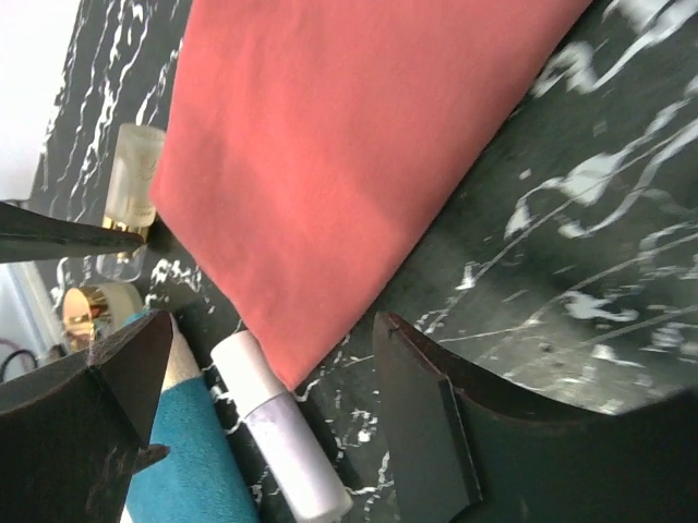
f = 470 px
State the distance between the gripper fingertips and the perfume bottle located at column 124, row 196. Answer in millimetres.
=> 235 mm
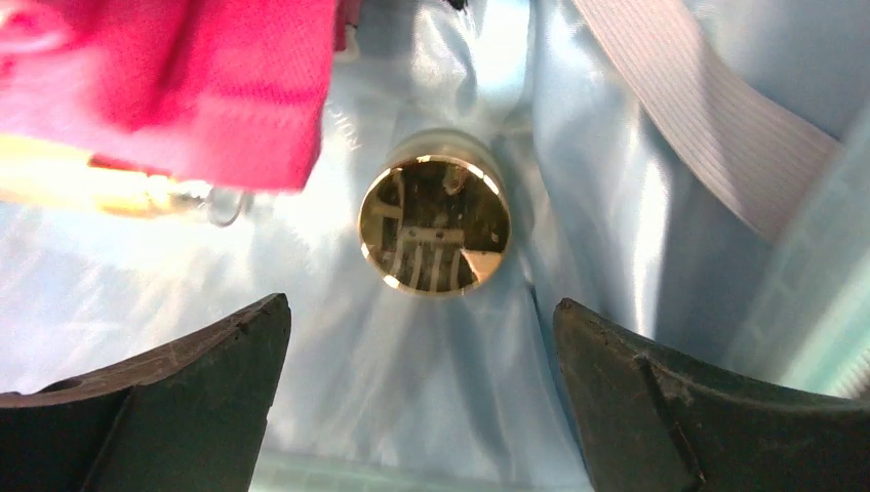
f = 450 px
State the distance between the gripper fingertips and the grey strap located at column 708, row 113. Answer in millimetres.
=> 97 mm
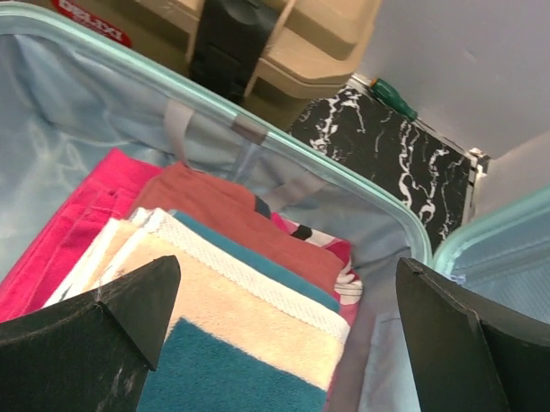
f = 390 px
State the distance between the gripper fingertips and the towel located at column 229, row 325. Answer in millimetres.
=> 122 mm
